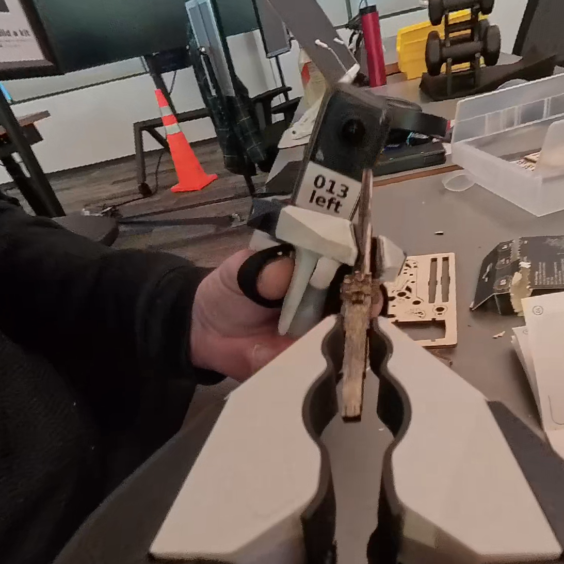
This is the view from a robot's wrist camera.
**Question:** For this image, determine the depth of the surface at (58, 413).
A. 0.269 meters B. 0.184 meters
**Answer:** A. 0.269 meters

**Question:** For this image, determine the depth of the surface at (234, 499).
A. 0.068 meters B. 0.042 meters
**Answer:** A. 0.068 meters

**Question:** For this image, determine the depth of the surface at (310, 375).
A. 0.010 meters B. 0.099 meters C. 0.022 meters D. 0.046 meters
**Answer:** B. 0.099 meters

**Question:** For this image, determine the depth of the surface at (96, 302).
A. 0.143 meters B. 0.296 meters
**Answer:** B. 0.296 meters

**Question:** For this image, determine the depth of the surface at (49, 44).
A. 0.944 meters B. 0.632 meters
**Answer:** A. 0.944 meters

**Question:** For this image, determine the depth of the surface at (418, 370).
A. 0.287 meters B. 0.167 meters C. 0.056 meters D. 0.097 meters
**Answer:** D. 0.097 meters

